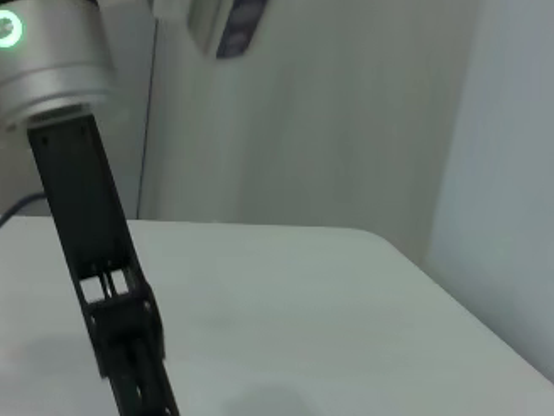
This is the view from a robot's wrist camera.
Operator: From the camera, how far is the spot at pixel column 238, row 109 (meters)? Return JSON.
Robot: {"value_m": 1.373}
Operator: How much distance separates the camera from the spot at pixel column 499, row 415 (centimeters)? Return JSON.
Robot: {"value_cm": 63.6}
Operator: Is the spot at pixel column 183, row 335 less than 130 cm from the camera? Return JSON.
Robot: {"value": true}
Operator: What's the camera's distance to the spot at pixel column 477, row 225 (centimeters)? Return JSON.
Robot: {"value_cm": 83.8}
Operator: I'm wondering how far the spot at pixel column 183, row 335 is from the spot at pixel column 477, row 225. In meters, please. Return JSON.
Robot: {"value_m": 0.294}
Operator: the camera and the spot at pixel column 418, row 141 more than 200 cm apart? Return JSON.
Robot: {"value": false}
